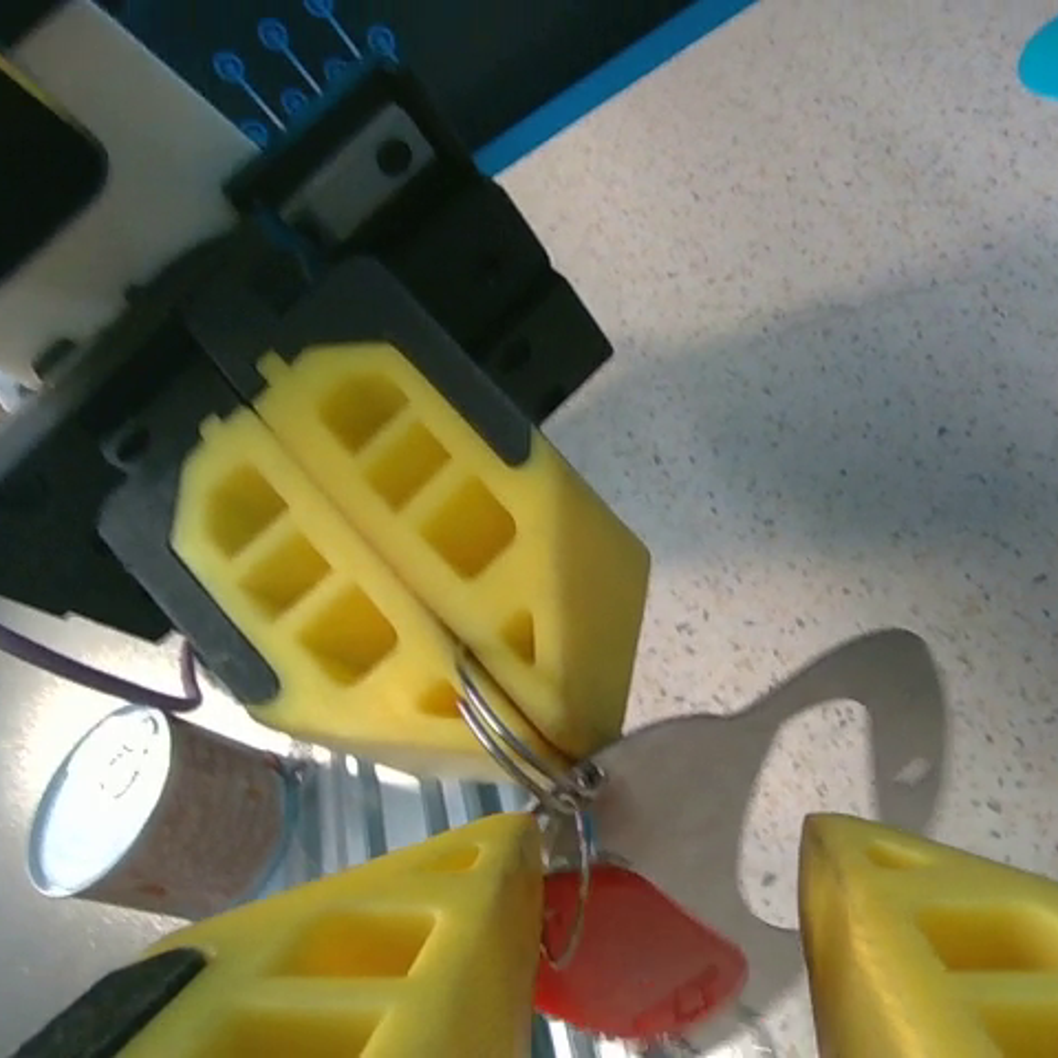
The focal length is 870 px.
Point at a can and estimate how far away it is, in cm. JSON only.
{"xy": [162, 816], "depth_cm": 31.6}
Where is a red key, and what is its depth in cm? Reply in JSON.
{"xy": [646, 970], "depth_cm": 11.6}
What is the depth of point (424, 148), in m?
0.139
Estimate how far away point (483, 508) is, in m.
0.111
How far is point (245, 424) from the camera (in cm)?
11.7
